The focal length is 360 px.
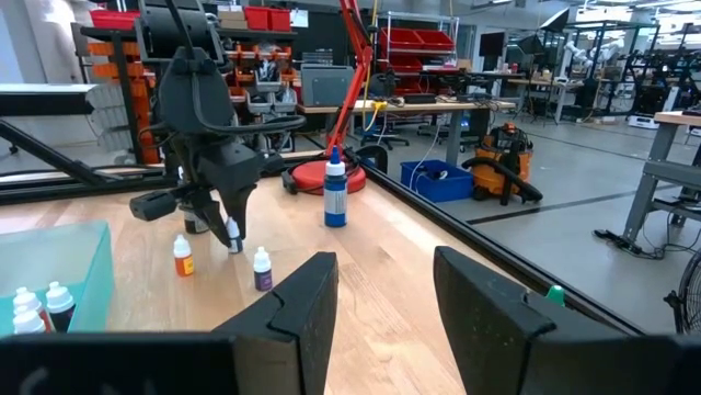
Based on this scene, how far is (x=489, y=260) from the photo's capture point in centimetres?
45.4

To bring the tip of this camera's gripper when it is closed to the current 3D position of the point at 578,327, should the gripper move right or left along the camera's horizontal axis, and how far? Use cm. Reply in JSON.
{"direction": "right", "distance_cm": 2.8}

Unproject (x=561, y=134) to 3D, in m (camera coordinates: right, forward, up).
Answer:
(3.090, 5.204, 0.948)

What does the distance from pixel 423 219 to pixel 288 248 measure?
22.0 cm

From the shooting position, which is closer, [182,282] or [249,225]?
[182,282]

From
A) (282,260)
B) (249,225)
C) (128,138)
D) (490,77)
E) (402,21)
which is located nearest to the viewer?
(282,260)

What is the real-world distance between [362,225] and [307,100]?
6.363 feet

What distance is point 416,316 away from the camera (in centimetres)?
35.3

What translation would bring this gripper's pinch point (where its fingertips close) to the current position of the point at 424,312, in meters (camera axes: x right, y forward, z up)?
(0.063, 0.251, -0.097)

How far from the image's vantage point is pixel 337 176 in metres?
0.511

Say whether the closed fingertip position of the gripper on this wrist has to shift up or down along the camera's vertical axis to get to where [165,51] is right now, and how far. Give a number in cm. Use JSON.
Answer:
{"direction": "up", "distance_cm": 16.8}

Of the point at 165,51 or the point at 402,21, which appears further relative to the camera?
the point at 402,21

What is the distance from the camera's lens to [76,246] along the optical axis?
1.236ft

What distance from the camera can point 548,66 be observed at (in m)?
4.826

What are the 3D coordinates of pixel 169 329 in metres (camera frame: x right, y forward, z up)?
(-0.170, 0.327, -0.121)

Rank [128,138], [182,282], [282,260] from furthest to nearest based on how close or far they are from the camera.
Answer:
[128,138]
[282,260]
[182,282]

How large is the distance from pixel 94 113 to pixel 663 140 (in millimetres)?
3702

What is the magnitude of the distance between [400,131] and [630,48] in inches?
131.48

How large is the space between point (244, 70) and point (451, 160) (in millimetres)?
1884

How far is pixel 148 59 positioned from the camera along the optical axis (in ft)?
1.131

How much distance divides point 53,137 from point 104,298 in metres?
3.925

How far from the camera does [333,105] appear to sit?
94.51 inches

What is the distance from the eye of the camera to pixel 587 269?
207.8 centimetres

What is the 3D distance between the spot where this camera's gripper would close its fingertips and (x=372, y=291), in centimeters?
29.2

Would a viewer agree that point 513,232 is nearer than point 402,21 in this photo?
Yes

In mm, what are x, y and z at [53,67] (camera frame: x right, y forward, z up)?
(-3608, 4238, 1580)

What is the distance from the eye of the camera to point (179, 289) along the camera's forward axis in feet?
1.267
